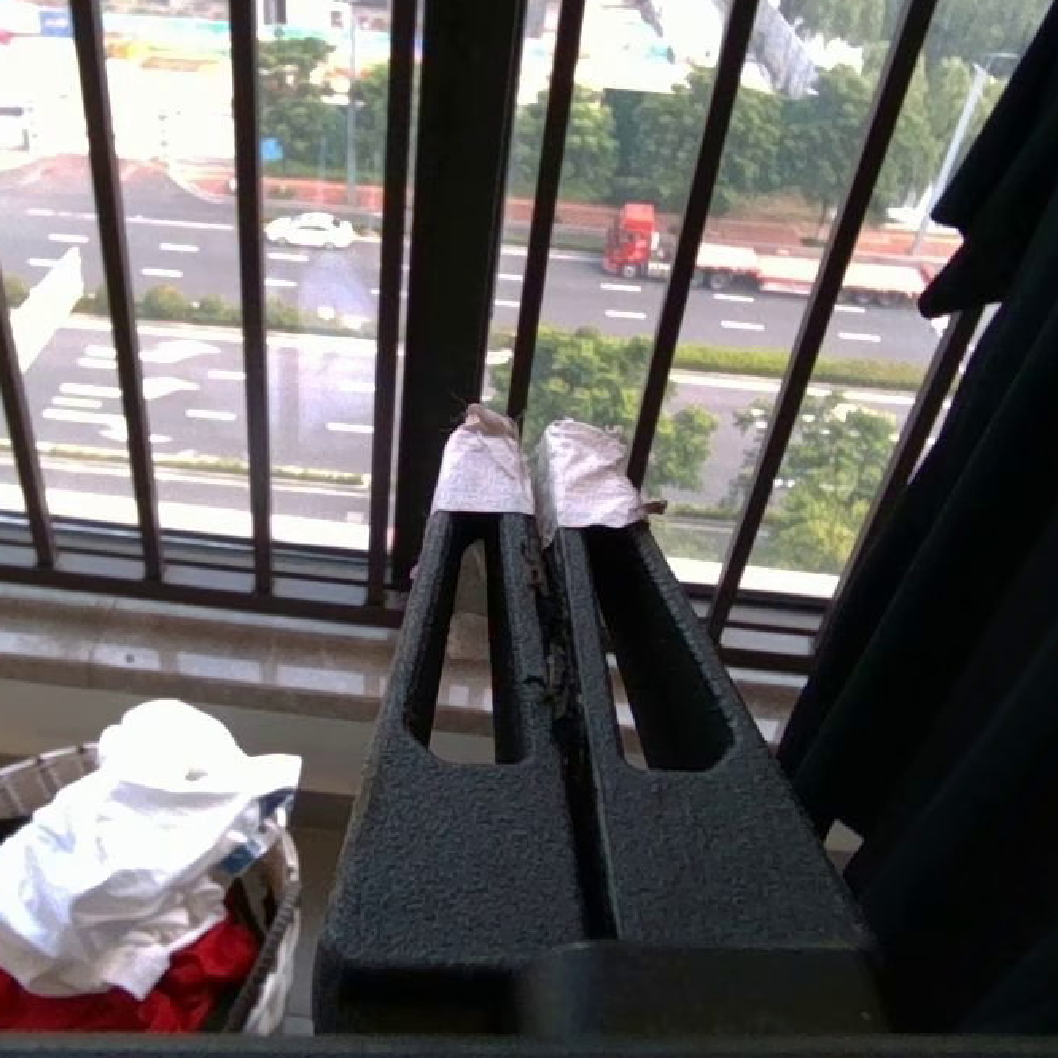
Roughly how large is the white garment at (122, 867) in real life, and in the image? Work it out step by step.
Actual size: about 25.1 cm
Edges: (19, 980), (236, 745)
Size in pixels = sqrt((236 - 19)^2 + (980 - 745)^2) = 320 px
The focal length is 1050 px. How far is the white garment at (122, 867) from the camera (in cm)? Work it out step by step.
Depth = focal length * actual size / size in pixels = 1050 * 25.1 / 320 = 82.4 cm
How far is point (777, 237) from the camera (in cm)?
86.7
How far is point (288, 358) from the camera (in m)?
1.03
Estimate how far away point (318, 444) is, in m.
1.13
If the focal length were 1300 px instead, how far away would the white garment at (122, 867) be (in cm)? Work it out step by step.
Depth = focal length * actual size / size in pixels = 1300 * 25.1 / 320 = 102.0 cm
